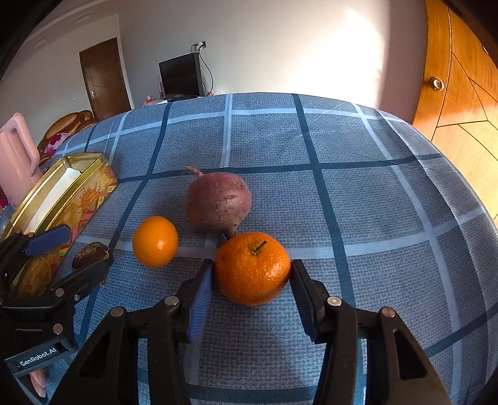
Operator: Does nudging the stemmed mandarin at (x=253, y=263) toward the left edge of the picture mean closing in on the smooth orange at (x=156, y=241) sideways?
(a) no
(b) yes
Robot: b
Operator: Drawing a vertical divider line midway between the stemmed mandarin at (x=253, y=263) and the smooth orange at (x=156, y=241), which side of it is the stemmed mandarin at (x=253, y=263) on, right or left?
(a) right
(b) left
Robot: a
